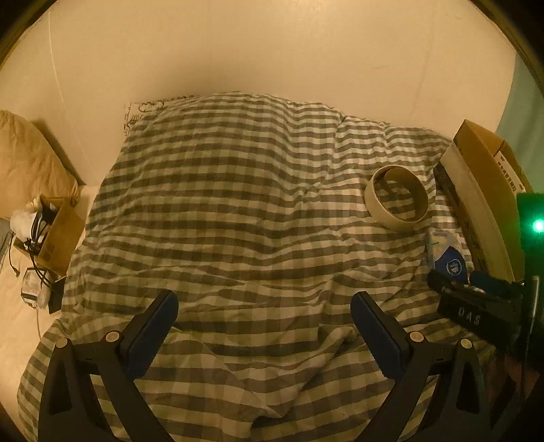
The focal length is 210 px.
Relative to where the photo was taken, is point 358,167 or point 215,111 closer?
point 215,111

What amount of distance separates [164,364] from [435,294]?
0.796ft

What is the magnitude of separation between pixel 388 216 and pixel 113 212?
1.053 ft

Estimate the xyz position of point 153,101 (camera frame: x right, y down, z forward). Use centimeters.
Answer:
(-20.6, -24.1, 29.0)

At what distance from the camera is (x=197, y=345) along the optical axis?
10.7 centimetres

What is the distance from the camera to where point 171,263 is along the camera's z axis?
18.2 cm

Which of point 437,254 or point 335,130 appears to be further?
point 335,130

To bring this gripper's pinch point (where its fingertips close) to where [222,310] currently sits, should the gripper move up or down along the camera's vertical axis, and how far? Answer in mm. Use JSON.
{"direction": "down", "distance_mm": 22}

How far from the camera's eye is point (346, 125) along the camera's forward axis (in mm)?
272

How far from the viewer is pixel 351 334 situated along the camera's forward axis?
0.130m

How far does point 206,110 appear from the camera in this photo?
22.5cm

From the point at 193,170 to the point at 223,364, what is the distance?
7.24 inches

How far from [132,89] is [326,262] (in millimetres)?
441

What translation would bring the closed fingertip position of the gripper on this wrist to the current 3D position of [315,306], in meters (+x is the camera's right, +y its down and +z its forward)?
(0.035, 0.017, 0.006)

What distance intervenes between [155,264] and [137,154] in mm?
142

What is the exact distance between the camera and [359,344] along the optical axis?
0.127 metres

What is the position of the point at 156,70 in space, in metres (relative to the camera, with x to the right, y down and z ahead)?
(-0.193, -0.285, 0.251)

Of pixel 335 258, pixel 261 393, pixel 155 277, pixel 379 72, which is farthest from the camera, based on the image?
pixel 379 72

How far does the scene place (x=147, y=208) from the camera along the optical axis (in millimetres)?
198

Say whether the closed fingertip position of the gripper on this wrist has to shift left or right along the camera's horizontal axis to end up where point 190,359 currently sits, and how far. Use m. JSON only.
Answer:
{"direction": "left", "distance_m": 0.043}

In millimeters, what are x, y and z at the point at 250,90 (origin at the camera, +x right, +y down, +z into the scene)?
(-26, -242, 301)

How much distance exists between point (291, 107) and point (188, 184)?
194mm

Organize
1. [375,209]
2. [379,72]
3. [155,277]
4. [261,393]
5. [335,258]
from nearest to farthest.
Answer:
1. [261,393]
2. [155,277]
3. [335,258]
4. [375,209]
5. [379,72]

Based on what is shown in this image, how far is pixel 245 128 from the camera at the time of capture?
225 mm

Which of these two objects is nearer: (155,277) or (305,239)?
(155,277)

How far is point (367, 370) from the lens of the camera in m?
0.104

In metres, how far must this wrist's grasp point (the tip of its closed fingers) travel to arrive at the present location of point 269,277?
0.054
